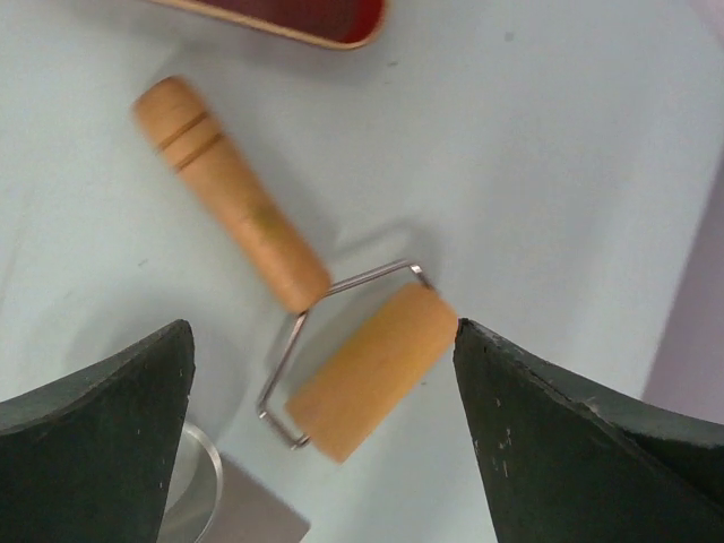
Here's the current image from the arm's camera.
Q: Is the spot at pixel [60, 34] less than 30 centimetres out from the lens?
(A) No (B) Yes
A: B
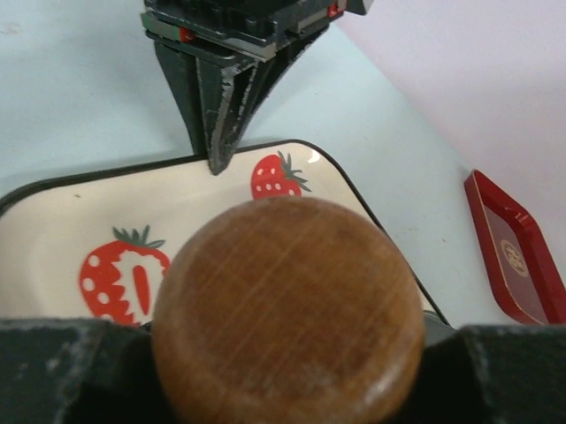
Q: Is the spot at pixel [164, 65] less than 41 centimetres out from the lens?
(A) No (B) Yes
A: B
